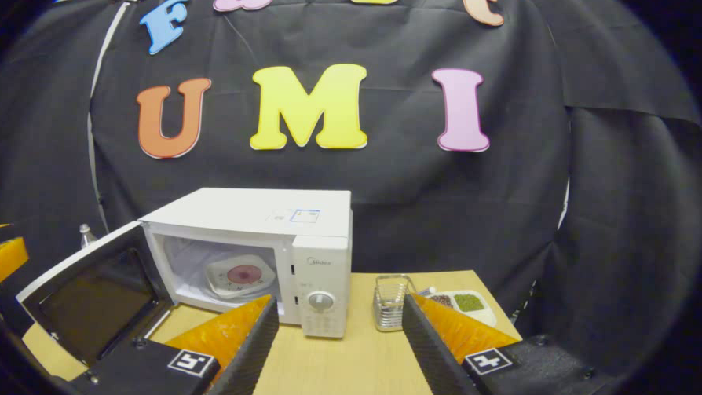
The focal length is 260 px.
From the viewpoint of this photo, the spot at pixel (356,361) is 37.0 centimetres away.
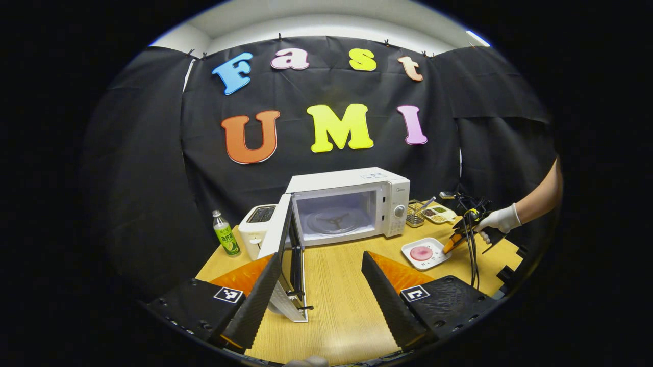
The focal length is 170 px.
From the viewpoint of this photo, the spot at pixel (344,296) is 30.7 centimetres away.
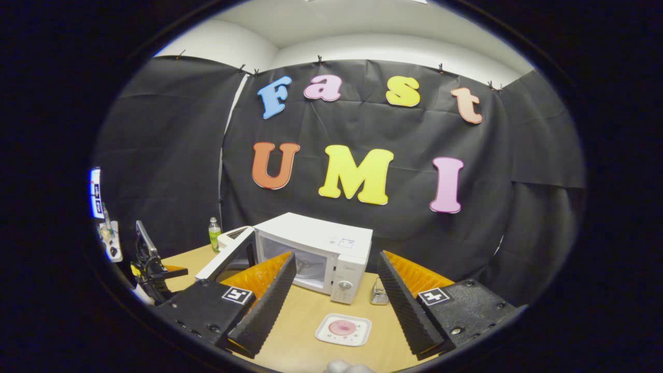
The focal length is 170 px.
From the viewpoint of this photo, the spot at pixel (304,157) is 90.3 centimetres away.
